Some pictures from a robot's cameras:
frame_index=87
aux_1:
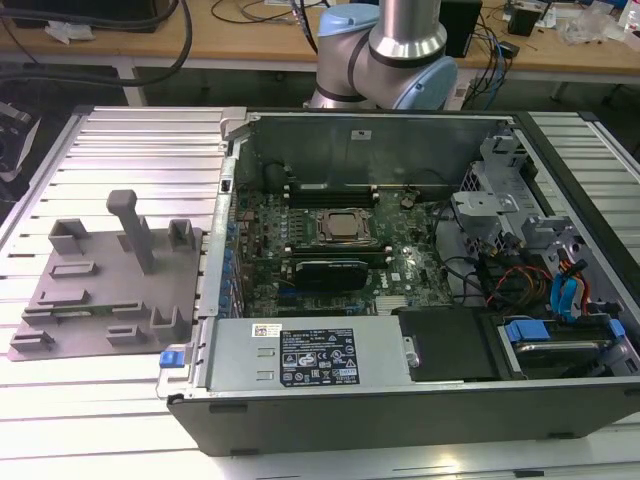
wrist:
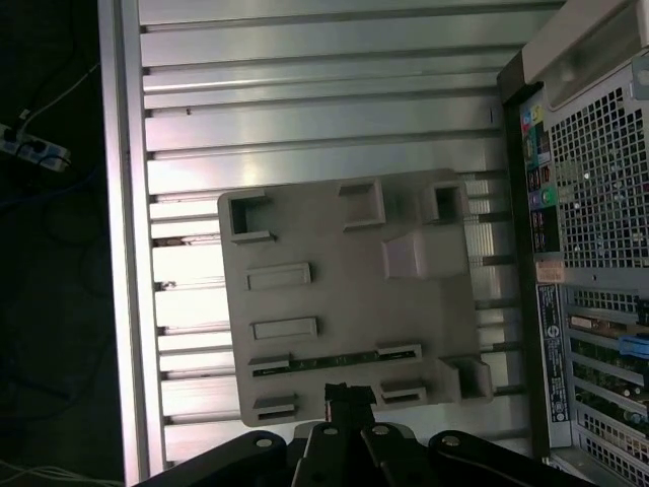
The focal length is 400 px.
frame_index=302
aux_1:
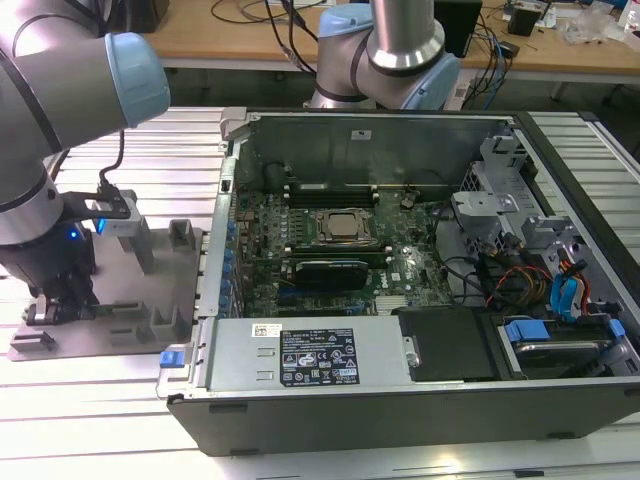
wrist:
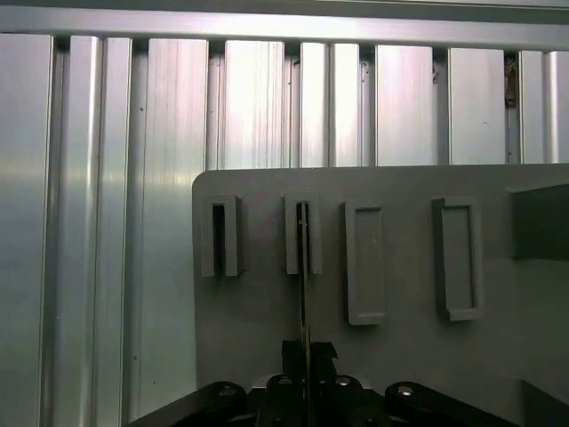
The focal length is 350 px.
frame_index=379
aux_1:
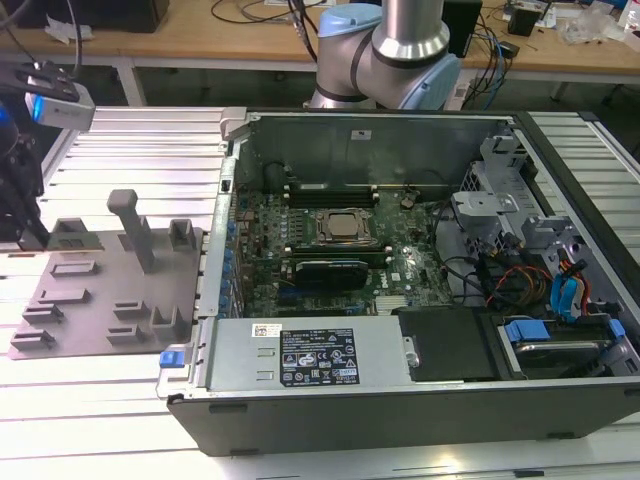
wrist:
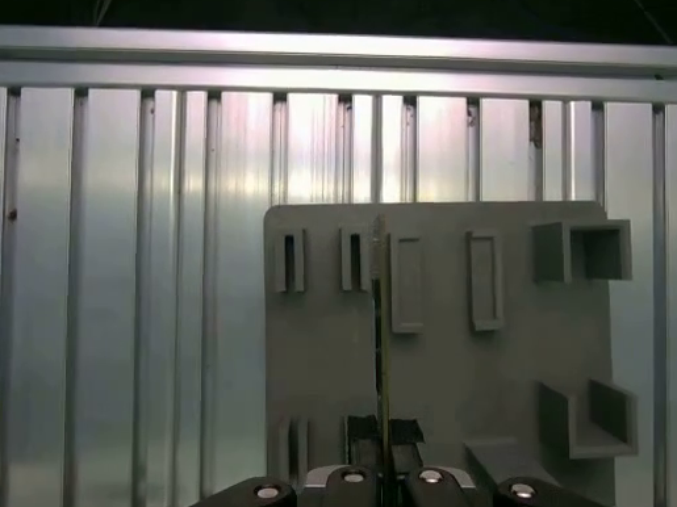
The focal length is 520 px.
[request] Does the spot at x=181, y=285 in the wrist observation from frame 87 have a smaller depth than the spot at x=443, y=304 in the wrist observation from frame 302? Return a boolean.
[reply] False
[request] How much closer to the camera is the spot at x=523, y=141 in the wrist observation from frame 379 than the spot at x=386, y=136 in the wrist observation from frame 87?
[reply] 0.051 m
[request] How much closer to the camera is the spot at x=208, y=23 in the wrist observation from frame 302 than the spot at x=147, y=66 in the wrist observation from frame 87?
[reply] 0.184 m
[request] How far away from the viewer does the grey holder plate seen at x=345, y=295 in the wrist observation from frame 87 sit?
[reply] Approx. 0.355 m
